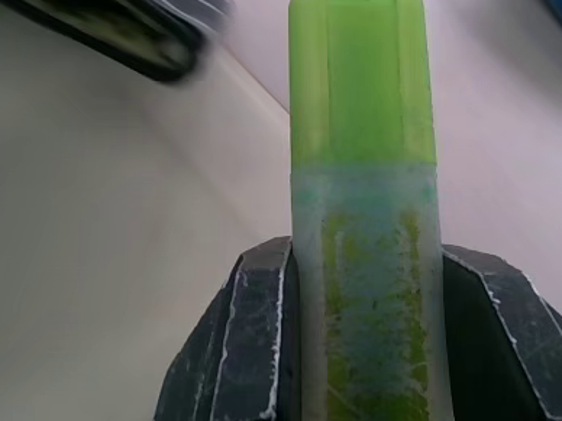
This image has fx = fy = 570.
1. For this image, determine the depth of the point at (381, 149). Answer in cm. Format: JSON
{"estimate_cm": 8.9}
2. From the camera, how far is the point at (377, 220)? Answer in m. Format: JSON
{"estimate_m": 0.086}
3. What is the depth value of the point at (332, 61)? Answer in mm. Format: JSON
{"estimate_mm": 93}
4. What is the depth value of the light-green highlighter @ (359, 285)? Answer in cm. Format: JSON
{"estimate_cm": 8.4}
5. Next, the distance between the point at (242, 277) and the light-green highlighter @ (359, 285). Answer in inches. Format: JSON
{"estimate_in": 0.7}
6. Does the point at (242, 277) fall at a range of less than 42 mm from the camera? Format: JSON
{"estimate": false}
